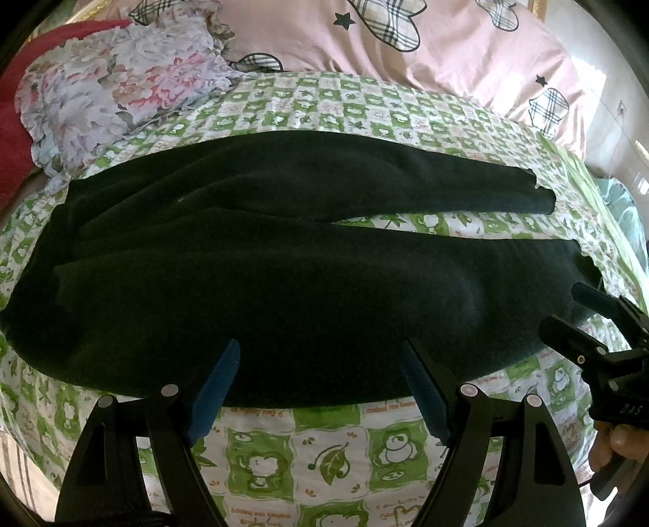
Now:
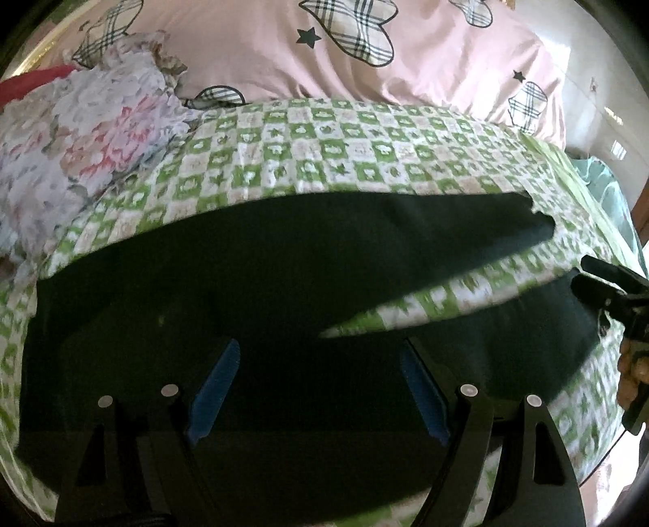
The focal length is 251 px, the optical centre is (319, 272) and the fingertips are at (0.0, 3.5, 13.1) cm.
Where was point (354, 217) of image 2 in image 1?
[364, 153]
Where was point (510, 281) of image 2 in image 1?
[504, 228]
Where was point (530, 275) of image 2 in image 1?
[526, 230]
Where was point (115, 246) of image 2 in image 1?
[151, 156]
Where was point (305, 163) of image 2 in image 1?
[328, 116]
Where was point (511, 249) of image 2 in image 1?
[509, 207]
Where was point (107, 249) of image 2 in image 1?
[143, 158]
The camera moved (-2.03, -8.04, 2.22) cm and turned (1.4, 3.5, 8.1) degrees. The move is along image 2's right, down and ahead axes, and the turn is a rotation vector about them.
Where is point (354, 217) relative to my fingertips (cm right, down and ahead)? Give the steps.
Match in image 1: (364, 153)
Lens distortion: too large to triangulate
Estimated depth ≈ 24.4 cm
Right of the camera ≈ 3.5 cm
Down from the camera ≈ -5.5 cm
From the fingertips = (right, down, depth) − fingertips = (3.5, -5.5, 24.4) − (0.0, 3.5, 13.1) = (3.5, -9.0, 11.3) cm
Between the fingers? no
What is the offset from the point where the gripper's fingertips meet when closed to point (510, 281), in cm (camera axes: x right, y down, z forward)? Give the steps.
Match in image 1: (504, 228)
Lens distortion: too large to triangulate
Estimated depth ≈ 21.2 cm
Right of the camera ≈ 20.6 cm
Down from the camera ≈ 0.9 cm
From the fingertips = (right, down, depth) − fingertips = (20.6, 0.9, 21.2) − (0.0, 3.5, 13.1) = (20.6, -2.6, 8.1) cm
Between the fingers? no
